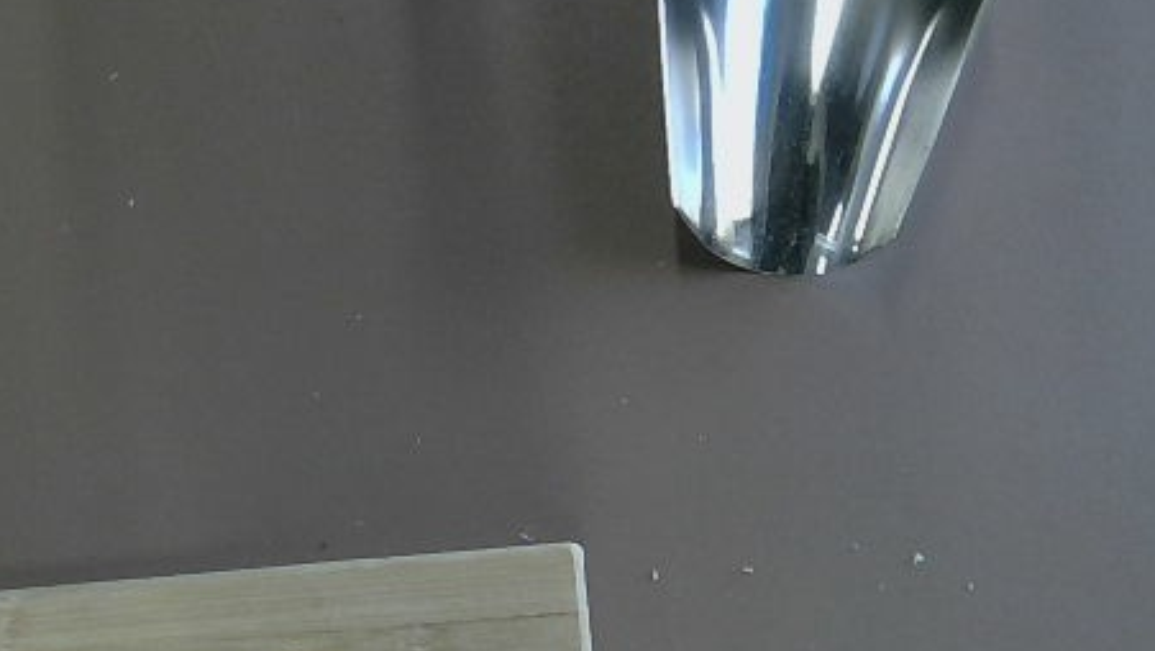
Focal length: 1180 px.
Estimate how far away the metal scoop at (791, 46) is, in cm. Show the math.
True size ~ 8.9 cm
Opposite edges: (659, 46), (971, 46)
Size in the image = 971 - 659 = 312 px
Distance from the camera = focal length * true size / size in the image = 1180 * 8.9 / 312 = 33.7 cm
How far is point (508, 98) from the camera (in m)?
0.380
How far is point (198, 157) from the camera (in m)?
0.388
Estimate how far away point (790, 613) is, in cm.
36.7
